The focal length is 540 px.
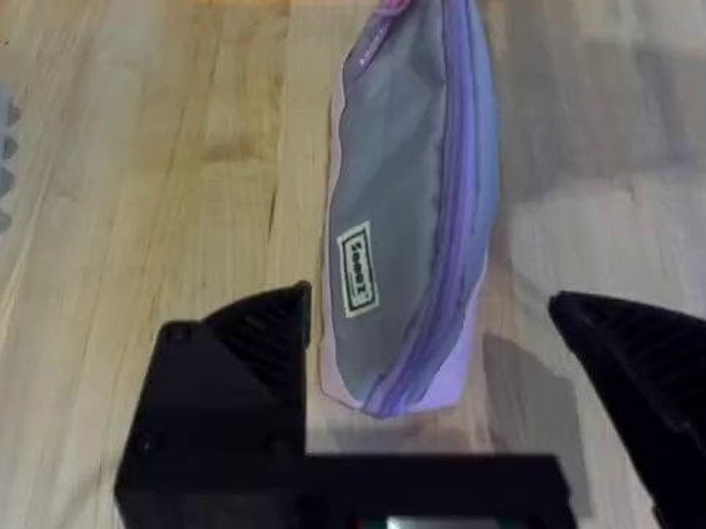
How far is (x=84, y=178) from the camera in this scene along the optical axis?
31.6 cm

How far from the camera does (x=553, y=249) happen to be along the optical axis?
1.028 feet

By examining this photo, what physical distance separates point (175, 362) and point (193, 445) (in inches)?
1.08

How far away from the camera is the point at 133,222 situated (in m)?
0.306

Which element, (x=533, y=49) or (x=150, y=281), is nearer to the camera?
(x=150, y=281)

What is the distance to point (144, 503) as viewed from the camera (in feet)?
0.308

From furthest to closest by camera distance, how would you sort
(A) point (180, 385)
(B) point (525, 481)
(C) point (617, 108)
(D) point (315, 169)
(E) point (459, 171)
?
(C) point (617, 108)
(D) point (315, 169)
(E) point (459, 171)
(A) point (180, 385)
(B) point (525, 481)

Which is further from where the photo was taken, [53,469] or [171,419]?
[53,469]

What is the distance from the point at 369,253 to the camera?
9.59 inches

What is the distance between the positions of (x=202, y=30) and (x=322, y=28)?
84 mm

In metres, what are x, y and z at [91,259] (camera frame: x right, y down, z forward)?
(-0.149, -0.003, 0.295)

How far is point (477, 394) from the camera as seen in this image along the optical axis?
27.8 cm

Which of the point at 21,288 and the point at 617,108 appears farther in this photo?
the point at 617,108

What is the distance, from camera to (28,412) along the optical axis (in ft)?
0.856

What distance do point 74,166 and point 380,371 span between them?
0.229 m

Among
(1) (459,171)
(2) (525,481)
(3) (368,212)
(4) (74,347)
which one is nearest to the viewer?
(2) (525,481)

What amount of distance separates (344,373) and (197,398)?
140 mm

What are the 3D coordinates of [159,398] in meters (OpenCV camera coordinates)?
(-0.042, 0.029, 0.113)

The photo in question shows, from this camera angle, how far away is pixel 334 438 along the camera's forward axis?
26.5 centimetres

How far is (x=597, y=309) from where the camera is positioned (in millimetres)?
160

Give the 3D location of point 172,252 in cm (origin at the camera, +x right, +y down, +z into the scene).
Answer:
(-10.3, -0.7, 30.0)

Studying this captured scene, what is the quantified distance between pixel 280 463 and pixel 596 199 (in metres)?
0.288

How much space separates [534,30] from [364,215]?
221 millimetres
